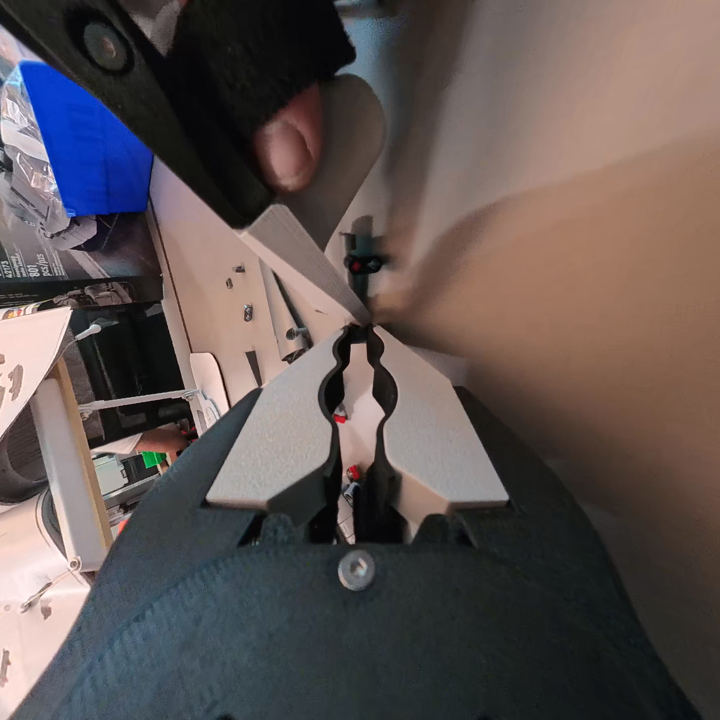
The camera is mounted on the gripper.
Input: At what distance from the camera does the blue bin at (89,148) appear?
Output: The range from the camera to the blue bin at (89,148) is 0.343 metres.
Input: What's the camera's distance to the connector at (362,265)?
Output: The camera's distance to the connector at (362,265) comes out to 0.135 metres.
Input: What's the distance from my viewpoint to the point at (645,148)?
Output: The camera's distance to the point at (645,148) comes out to 0.069 metres.
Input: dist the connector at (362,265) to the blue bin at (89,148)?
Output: The straight-line distance between the connector at (362,265) and the blue bin at (89,148) is 0.421 metres.
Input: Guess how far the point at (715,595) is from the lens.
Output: The range from the camera to the point at (715,595) is 0.078 metres.
